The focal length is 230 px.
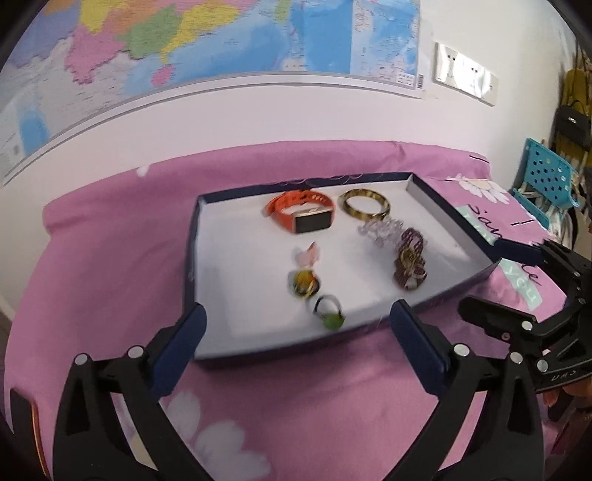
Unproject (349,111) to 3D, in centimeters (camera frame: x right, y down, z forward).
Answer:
(8.3, -20.7, 32.1)

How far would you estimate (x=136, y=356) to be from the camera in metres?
0.06

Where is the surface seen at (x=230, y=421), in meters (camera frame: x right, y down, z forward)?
(-0.043, 0.117, 0.106)

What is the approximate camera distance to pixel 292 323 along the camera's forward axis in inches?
6.42

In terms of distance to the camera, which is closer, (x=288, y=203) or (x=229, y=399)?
(x=229, y=399)

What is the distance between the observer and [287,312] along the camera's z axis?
0.17m

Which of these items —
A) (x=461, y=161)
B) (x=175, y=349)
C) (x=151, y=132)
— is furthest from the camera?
(x=461, y=161)

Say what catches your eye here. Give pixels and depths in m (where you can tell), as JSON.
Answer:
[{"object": "maroon bead bracelet", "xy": [408, 262]}, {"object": "gold bangle", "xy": [364, 203]}, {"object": "shallow dark-blue tray", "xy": [207, 236], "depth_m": 0.229}, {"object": "pink flowered bedcover", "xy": [111, 259], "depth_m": 0.202}, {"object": "map", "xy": [221, 43]}, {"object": "orange watch", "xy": [303, 214], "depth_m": 0.223}]

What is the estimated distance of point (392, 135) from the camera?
364 millimetres

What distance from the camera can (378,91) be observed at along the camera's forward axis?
30.5 centimetres

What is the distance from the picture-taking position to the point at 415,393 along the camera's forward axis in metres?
0.12

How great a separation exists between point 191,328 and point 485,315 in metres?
0.15

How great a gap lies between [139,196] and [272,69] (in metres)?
0.28

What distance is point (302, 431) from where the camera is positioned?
0.10 m

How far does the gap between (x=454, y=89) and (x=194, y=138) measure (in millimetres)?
507

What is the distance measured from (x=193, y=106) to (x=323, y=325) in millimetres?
320

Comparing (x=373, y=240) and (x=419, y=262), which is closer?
(x=419, y=262)

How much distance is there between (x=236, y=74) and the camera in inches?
9.72
